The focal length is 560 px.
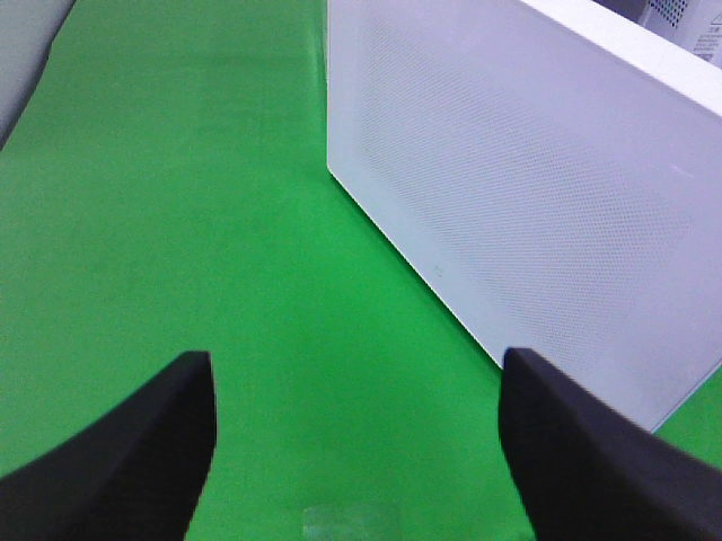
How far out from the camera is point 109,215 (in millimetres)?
514

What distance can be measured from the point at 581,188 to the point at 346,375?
213 millimetres

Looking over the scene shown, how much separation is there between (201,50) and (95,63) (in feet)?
0.420

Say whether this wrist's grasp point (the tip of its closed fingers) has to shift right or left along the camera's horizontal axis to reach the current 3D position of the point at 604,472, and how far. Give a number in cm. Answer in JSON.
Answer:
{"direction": "right", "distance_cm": 3.4}

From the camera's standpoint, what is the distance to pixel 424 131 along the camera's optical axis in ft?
1.199

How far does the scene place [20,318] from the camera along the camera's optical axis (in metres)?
0.437

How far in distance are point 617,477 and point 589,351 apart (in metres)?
0.251

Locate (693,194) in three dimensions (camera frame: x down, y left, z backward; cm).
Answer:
(-2.0, -13.0, -21.9)

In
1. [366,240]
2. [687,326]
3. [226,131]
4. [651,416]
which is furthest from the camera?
[226,131]

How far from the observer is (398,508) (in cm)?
33.9

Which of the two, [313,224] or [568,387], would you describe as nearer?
[568,387]

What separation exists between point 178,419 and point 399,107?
1.039 ft

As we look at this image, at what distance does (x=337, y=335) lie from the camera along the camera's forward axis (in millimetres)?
424

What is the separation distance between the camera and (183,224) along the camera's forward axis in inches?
19.85

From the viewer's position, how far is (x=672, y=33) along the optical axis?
0.483 meters

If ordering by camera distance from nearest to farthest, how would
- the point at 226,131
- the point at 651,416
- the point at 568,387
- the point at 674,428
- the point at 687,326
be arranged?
the point at 568,387 → the point at 687,326 → the point at 651,416 → the point at 674,428 → the point at 226,131

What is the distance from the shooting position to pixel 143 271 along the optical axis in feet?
1.537

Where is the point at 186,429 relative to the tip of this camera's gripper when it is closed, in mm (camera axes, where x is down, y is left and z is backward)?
(2, 31, 19)

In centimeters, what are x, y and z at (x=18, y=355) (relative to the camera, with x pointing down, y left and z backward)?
(8.1, 25.1, -41.5)

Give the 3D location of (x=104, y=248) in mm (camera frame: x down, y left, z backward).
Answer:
(2, 221, -486)

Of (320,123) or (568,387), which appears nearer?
(568,387)

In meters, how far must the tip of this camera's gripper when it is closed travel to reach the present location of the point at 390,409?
0.275

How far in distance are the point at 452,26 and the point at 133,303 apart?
0.317 meters

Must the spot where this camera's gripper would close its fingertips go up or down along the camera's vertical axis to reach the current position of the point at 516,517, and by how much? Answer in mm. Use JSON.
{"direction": "down", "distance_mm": 130}

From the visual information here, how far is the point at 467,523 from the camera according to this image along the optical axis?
333 millimetres

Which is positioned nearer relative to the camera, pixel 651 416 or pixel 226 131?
pixel 651 416

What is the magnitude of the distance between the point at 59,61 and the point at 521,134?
634 mm
